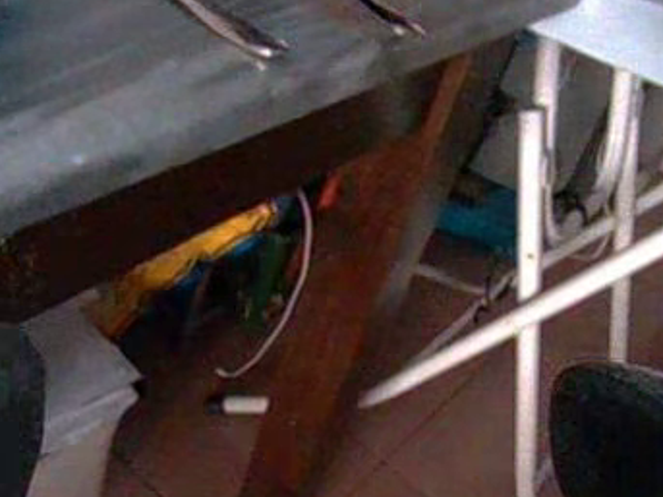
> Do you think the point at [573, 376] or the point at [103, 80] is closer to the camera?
the point at [573, 376]
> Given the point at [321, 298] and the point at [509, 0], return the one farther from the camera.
the point at [321, 298]
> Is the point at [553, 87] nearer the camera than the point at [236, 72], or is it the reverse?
the point at [236, 72]
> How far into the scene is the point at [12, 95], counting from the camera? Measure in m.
0.257 m
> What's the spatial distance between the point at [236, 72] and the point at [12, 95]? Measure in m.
0.090 m
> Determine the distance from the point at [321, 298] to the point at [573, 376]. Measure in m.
0.577 m
